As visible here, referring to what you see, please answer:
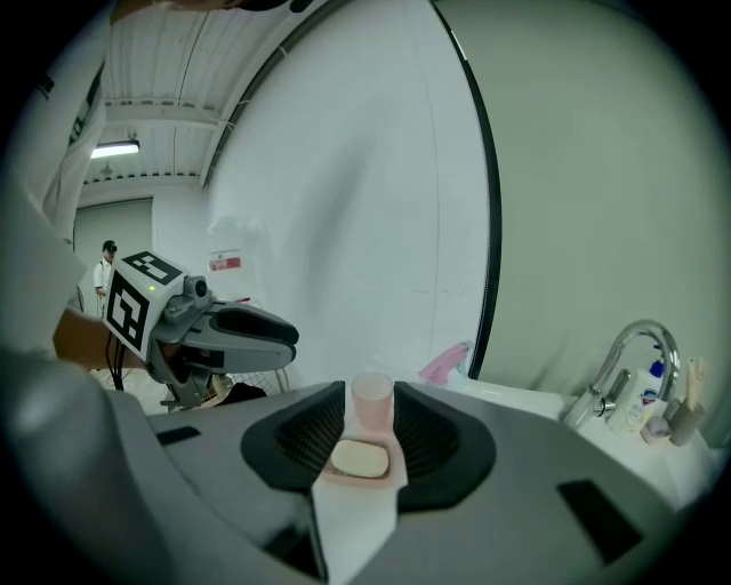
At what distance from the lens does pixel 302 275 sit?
2.192 feet

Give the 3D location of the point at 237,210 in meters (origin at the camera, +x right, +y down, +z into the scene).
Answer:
(-1.077, -0.705, 1.151)

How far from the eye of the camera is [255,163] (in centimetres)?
84.3

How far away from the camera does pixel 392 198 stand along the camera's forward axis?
1.241 ft

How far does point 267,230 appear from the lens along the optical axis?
0.806 meters

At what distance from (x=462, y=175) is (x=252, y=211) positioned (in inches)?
45.35

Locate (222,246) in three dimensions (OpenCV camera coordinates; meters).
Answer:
(-0.814, -0.278, 0.787)

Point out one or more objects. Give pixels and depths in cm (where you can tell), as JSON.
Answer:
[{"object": "pink cup", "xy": [371, 403], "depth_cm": 26.6}, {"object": "soap", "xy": [359, 459]}]

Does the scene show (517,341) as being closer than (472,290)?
No

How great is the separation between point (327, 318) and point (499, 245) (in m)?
0.582

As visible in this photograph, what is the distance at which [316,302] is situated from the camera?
25.10 inches

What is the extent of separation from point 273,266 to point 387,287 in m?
0.671

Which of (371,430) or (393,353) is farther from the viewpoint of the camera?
(393,353)

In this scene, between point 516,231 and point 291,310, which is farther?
point 291,310

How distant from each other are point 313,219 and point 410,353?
53.3 centimetres

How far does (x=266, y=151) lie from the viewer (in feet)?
2.410

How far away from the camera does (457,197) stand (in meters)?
0.293

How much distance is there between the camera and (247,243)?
88.1 cm
